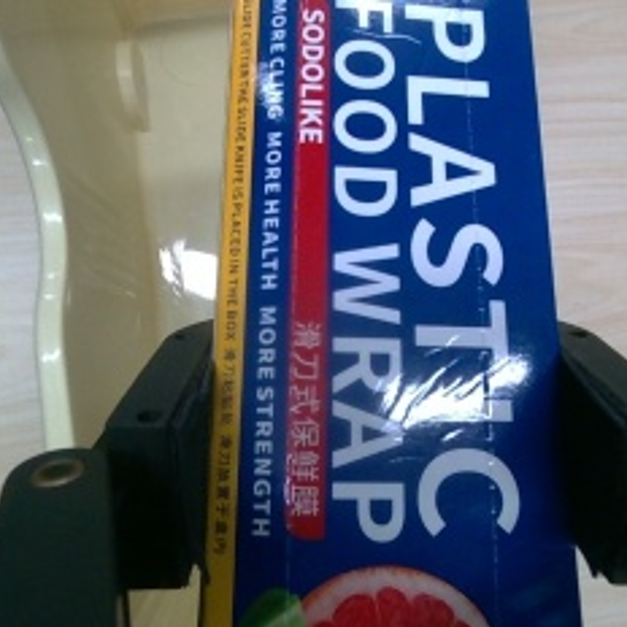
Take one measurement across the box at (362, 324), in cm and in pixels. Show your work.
Actual size: about 5.3 cm
Opposite edges: (217, 324), (555, 324)
Size in the image = 555 - 217 = 338 px
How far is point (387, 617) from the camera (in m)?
0.078
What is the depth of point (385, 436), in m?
0.085
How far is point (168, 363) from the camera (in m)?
0.086
